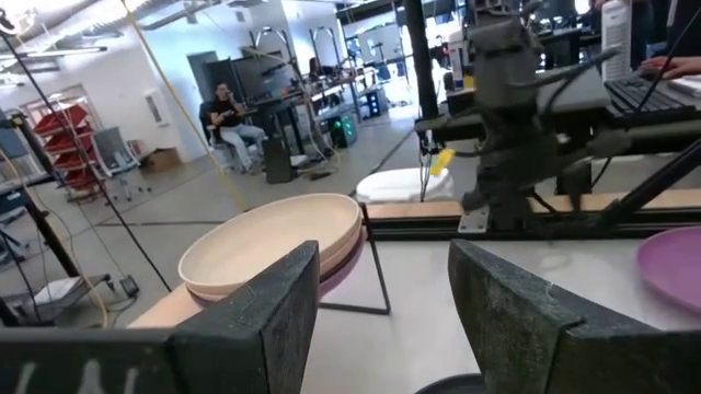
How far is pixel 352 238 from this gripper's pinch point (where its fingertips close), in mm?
225

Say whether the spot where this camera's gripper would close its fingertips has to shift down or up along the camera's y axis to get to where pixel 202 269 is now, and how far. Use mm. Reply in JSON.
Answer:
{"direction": "down", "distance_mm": 54}

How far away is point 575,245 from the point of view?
0.548 m

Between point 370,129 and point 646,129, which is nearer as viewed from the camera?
point 646,129

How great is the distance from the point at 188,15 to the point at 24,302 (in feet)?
13.780

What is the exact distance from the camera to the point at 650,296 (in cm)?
42.3

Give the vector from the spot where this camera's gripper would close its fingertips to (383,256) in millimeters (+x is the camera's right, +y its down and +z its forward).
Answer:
(46, 85, 547)

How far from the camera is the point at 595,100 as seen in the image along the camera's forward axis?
0.751 metres

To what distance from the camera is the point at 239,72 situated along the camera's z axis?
12.567ft

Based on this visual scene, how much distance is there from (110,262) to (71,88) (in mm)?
3470

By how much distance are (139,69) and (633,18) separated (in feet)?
19.026

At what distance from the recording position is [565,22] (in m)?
2.784

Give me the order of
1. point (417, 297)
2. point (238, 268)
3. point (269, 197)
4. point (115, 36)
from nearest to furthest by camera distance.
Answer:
point (238, 268) < point (417, 297) < point (269, 197) < point (115, 36)

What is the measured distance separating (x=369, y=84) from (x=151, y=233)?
10.643ft

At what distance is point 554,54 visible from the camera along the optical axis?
2.796 meters

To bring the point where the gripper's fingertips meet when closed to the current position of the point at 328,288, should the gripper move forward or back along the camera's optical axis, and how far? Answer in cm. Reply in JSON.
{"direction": "forward", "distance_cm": 21.1}

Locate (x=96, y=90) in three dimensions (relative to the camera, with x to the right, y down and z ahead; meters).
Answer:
(-3.718, -1.598, 5.086)

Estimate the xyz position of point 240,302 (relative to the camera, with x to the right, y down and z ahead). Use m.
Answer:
(-0.022, 0.020, 0.068)

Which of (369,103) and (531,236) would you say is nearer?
(531,236)

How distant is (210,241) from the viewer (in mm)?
406

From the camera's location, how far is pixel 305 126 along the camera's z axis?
174.12 inches

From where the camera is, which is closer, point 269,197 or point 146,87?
point 269,197

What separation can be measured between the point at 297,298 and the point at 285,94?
4.214 metres

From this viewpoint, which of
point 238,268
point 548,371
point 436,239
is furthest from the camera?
point 436,239

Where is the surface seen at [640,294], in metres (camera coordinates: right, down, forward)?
(0.350, 0.116, 0.429)

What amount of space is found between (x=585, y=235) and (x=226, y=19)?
5662 mm

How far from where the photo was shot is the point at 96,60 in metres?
5.001
